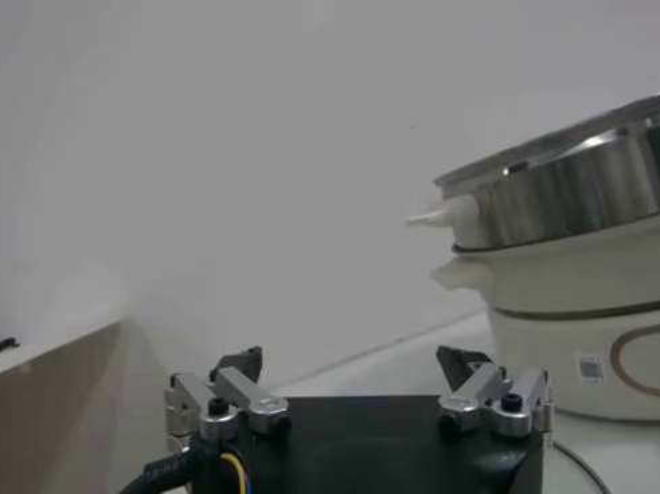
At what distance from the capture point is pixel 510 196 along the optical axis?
1.080ft

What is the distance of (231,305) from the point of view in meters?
0.706

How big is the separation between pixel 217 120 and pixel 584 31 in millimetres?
610

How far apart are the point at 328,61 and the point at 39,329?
0.625 meters

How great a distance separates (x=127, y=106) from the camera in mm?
685

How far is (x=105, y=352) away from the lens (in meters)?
0.699

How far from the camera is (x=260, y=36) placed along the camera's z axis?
69.1 centimetres

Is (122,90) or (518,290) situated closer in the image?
(518,290)

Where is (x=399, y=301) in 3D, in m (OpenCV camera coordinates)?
(0.114, 0.088, 0.720)

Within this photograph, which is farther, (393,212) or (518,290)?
(393,212)

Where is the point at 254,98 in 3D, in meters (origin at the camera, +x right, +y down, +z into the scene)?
(-0.118, -0.233, 0.694)

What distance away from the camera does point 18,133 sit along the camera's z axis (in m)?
0.680

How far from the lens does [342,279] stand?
2.341 ft

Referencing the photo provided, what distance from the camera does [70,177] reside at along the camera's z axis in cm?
68.6

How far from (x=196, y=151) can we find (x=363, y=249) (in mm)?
305

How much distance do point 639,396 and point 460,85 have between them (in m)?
0.551

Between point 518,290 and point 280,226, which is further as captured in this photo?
point 280,226

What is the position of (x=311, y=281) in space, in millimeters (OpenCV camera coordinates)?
(-30, 55, 711)

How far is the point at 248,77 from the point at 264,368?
464mm

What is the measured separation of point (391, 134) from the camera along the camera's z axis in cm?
70.7

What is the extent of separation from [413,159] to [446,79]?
138 millimetres
